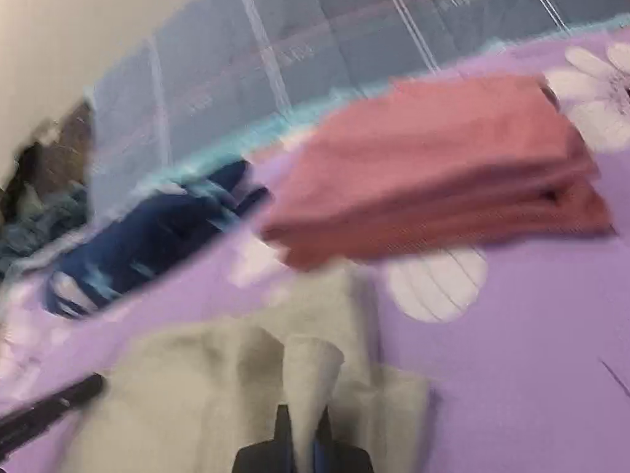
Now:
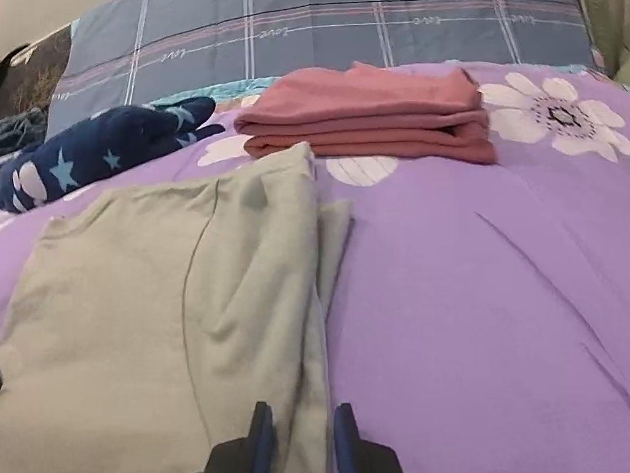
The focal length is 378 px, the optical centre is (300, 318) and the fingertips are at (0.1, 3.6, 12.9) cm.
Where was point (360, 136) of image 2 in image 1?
[427, 222]
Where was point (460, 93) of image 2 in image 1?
[549, 129]
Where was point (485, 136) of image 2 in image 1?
[592, 191]
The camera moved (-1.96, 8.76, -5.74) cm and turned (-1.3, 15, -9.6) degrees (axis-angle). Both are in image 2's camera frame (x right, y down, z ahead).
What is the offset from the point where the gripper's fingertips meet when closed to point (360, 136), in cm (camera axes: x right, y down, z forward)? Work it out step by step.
Match in image 1: (427, 222)
Lens distortion: too large to triangulate
Depth by eye ≈ 24.9 cm
Right of the camera ≈ 4.4 cm
Down from the camera ≈ -13.2 cm
Offset = (right, down, depth) - fingertips = (4.4, -13.2, 24.9) - (0.1, 3.6, 12.9) = (4.3, -16.8, 12.0) cm
Would the fingertips close on that exact spot? no
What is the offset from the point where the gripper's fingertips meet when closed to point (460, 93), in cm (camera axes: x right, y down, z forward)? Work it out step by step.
Match in image 1: (549, 129)
Lens distortion: too large to triangulate
Depth by eye ≈ 22.0 cm
Right of the camera ≈ 11.6 cm
Down from the camera ≈ -16.3 cm
Offset = (right, down, depth) - fingertips = (11.6, -16.3, 22.0) - (0.1, 3.6, 12.9) = (11.5, -19.9, 9.1) cm
Would the fingertips close on that exact spot? no
